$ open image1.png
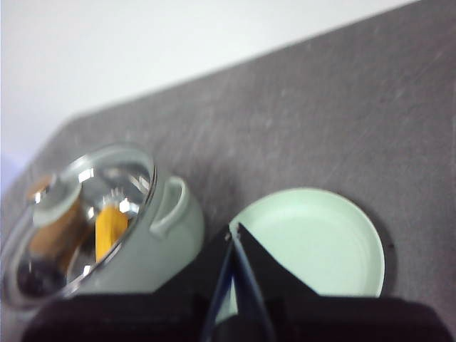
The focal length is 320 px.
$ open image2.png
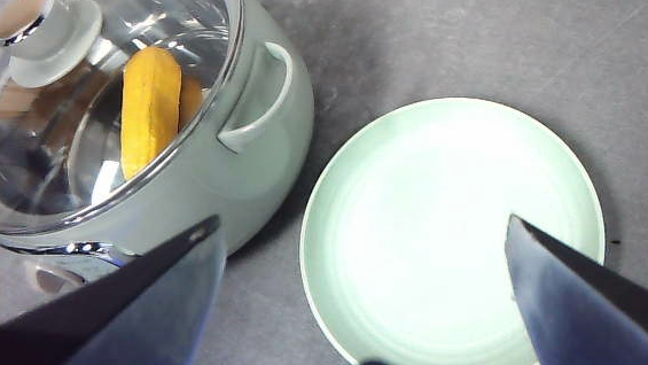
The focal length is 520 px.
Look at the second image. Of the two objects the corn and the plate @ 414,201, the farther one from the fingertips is the corn.
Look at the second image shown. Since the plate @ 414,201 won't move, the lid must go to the right in the image to meet it.
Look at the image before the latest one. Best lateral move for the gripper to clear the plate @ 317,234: left.
